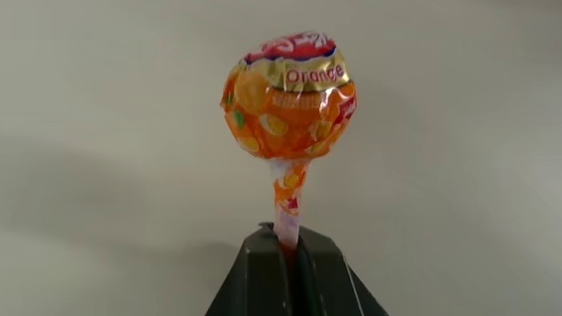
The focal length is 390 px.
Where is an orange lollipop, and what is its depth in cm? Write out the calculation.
Location: (287, 95)
Edges: (250, 153), (356, 101)
Apparent size = sqrt((356 - 250)^2 + (153 - 101)^2) = 118 px
Real size: about 2.4 cm
Depth = focal length * real size / apparent size = 390 * 2.4 / 118 = 7.9 cm
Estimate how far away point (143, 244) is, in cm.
10.8
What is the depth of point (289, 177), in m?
0.083
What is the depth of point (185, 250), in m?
0.106
